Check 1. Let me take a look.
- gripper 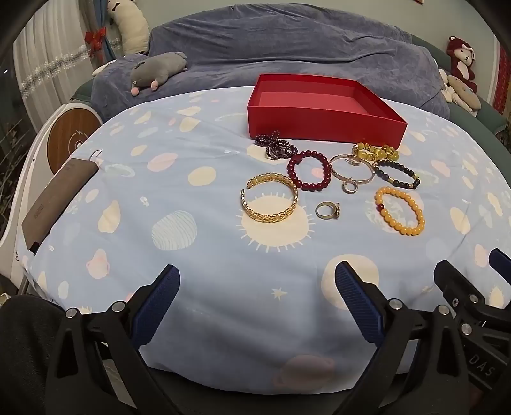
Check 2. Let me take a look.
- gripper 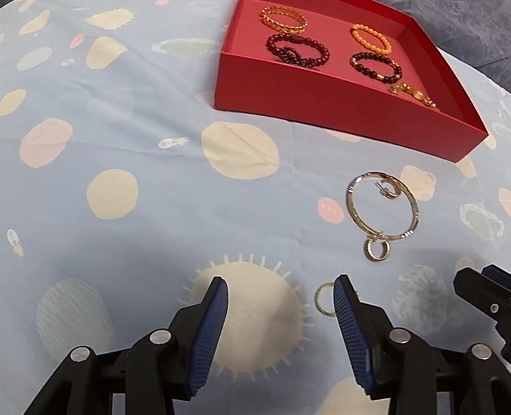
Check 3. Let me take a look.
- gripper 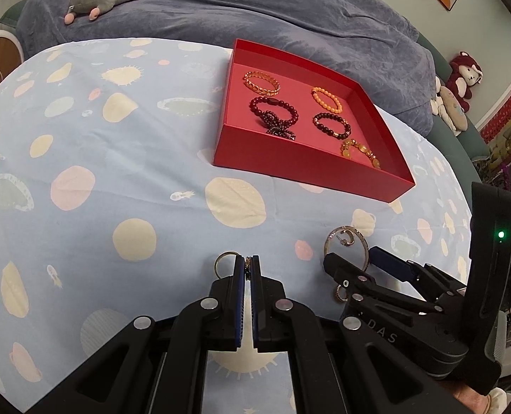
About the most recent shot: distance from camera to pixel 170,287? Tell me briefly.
Around 14 cm.

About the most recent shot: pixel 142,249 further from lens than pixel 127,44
No

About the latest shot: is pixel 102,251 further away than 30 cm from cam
No

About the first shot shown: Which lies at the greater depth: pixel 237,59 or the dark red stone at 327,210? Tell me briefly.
Probably pixel 237,59.

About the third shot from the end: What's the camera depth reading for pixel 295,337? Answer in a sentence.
Its depth is about 11 cm.

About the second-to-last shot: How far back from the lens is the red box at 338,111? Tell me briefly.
Estimated at 19 cm.

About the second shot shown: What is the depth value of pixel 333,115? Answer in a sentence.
It's 20 cm away.

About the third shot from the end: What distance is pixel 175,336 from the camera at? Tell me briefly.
Maybe 11 cm.

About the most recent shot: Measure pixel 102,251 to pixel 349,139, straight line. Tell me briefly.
About 33 cm apart.

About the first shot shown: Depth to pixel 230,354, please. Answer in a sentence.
Its depth is about 11 cm.

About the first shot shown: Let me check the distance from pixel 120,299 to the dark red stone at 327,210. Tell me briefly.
approx 21 cm

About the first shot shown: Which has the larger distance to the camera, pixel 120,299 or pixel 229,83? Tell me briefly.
Farther: pixel 229,83

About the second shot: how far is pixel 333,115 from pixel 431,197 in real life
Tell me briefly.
About 11 cm, straight-line.

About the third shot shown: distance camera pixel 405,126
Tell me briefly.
Somewhere near 46 cm.

